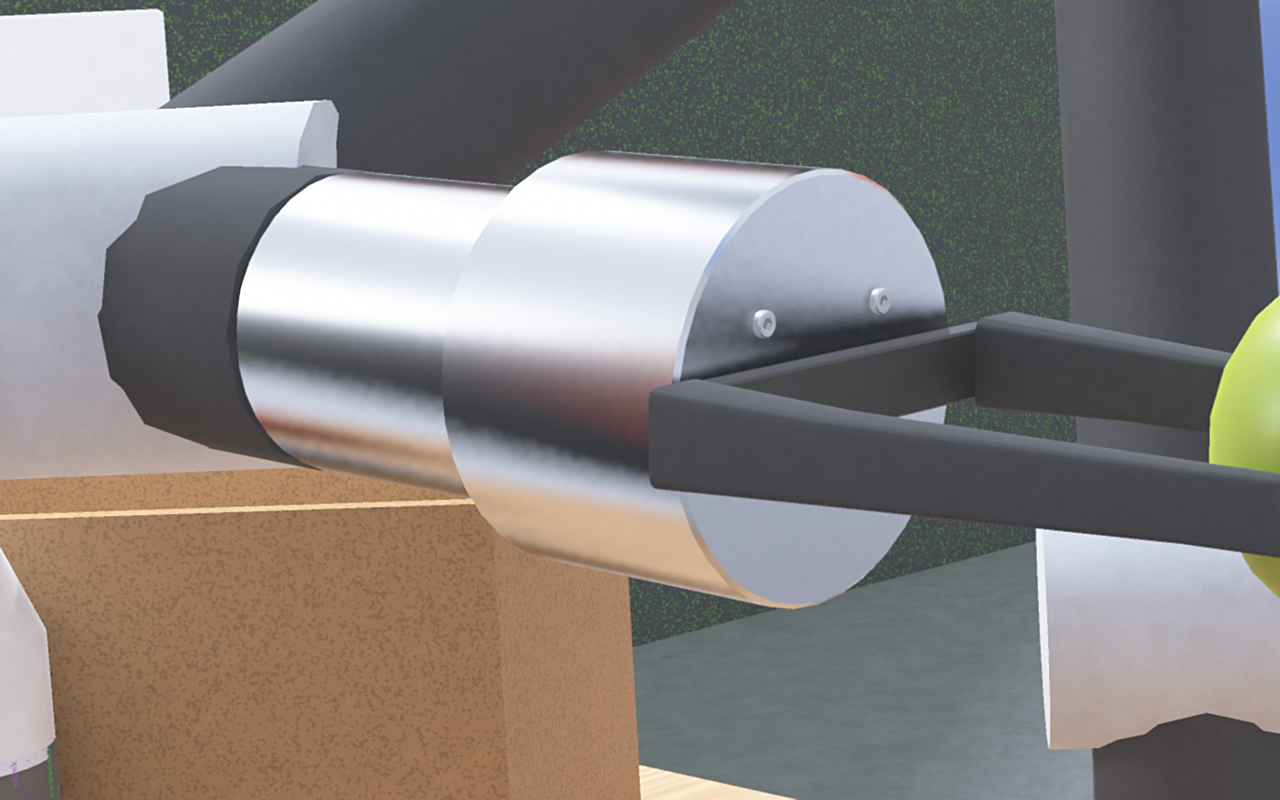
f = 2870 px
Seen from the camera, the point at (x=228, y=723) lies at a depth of 0.98 m.
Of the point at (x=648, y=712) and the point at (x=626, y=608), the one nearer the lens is the point at (x=626, y=608).
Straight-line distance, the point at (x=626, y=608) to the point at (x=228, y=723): 0.31 m.
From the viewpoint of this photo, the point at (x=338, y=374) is 0.57 m away.
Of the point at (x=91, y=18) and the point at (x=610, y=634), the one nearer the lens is the point at (x=610, y=634).
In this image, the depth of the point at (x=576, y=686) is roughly 1.12 m.
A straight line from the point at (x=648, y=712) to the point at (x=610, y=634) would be 3.46 m long.
